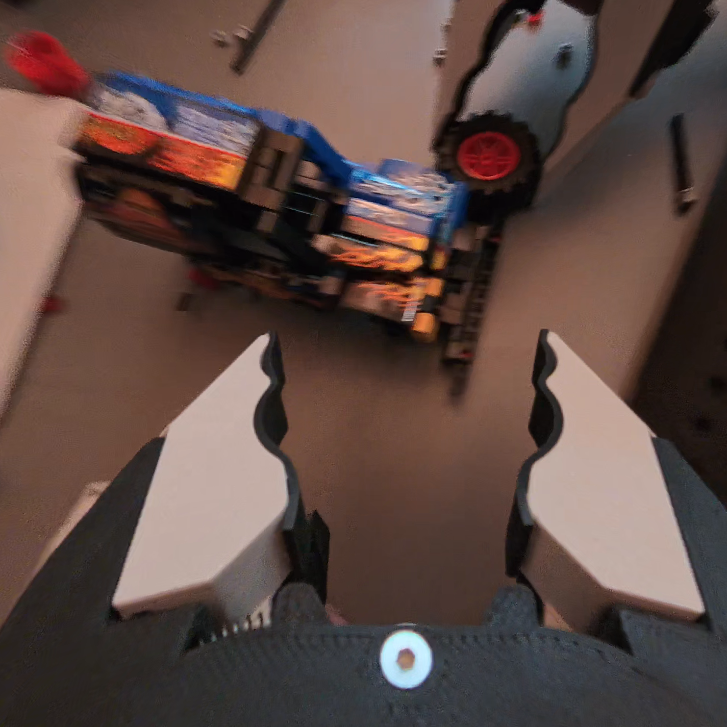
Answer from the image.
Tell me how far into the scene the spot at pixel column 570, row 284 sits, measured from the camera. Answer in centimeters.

21.5

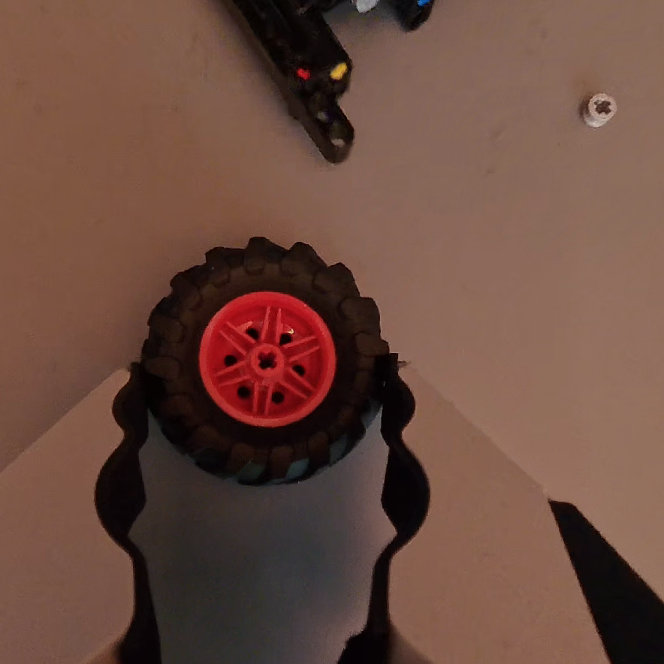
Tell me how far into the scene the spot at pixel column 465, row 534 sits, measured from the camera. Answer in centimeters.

8.4

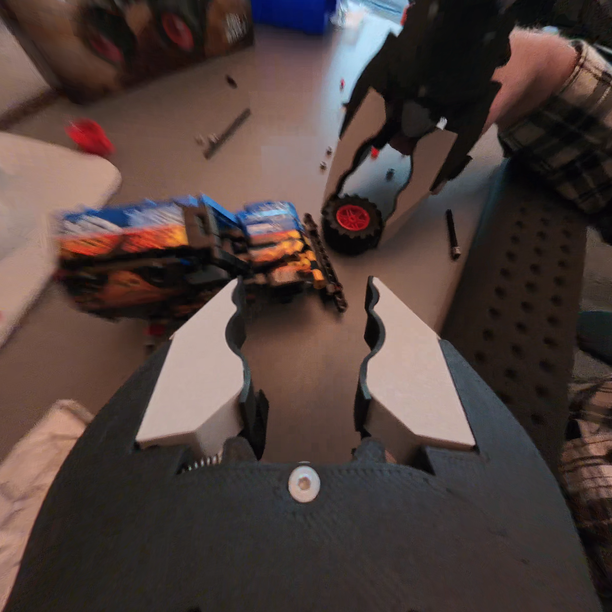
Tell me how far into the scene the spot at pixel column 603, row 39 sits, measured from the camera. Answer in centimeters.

32.0

